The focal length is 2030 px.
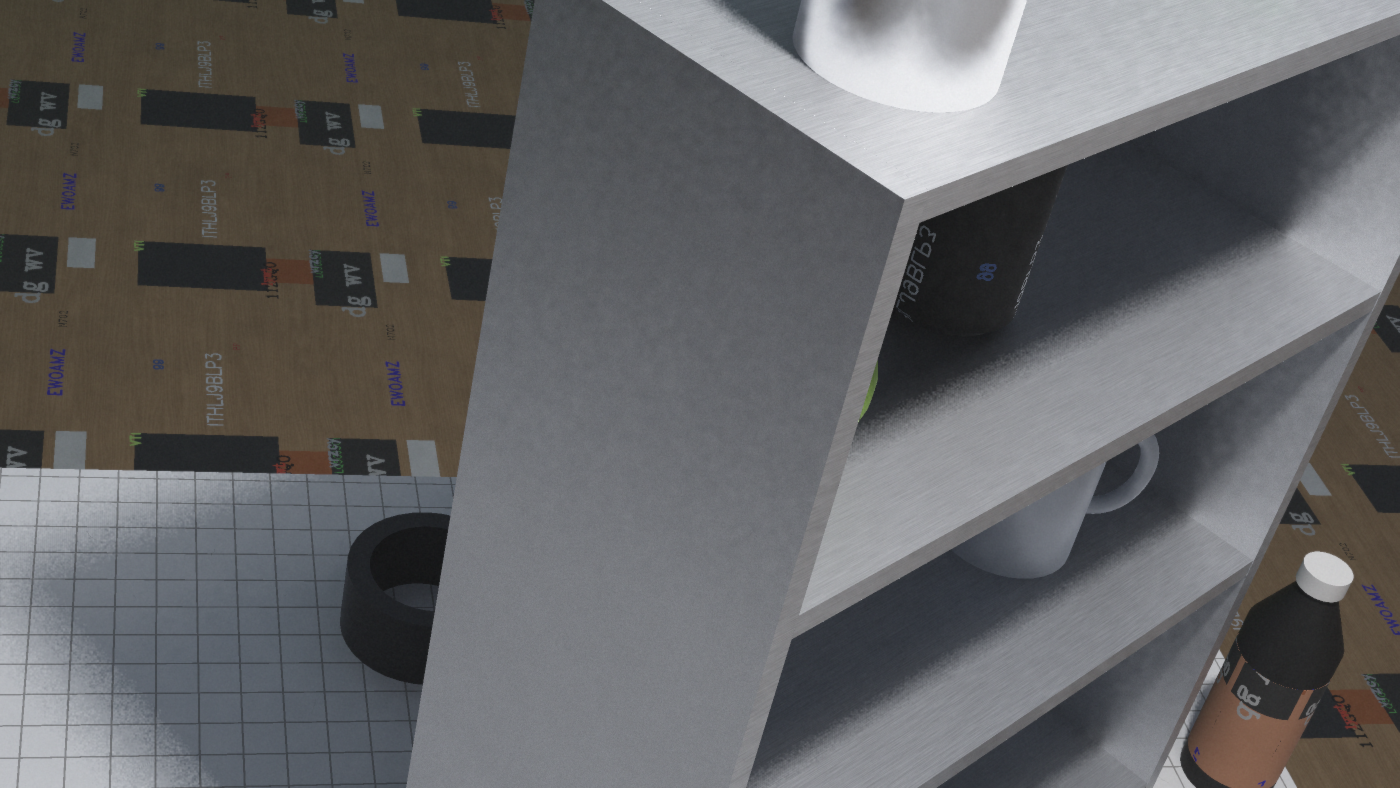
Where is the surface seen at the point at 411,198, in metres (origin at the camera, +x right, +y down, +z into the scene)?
(-0.402, -0.272, 2.820)

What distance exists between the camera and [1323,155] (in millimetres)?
1038

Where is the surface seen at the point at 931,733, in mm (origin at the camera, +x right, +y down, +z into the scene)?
(112, 165, 983)

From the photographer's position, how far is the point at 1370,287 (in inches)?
40.94

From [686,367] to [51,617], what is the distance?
0.619m

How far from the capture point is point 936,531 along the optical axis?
80.7 cm

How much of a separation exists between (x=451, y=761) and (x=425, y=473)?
1433 mm

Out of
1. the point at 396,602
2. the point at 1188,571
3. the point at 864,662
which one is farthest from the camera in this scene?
the point at 396,602

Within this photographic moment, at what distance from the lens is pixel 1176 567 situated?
1.127 meters

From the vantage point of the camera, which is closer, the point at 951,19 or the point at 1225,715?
the point at 951,19

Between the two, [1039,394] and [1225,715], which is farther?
[1225,715]

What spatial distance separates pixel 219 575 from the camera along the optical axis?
1.257 m

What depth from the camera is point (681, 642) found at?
0.784 metres

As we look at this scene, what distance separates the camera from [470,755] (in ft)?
3.023

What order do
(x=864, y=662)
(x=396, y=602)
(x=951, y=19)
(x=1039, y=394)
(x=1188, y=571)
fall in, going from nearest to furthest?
(x=951, y=19)
(x=1039, y=394)
(x=864, y=662)
(x=1188, y=571)
(x=396, y=602)

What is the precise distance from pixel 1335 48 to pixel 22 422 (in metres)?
1.795

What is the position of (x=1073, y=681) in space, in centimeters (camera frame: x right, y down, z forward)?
(19.1, 14.7, 103.4)

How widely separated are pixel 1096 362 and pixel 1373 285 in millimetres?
201

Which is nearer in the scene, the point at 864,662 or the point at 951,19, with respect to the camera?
the point at 951,19

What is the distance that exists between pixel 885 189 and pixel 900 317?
0.294 meters

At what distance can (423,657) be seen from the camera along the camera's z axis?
1203mm

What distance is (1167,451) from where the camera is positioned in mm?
1165

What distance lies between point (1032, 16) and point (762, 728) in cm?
29.1
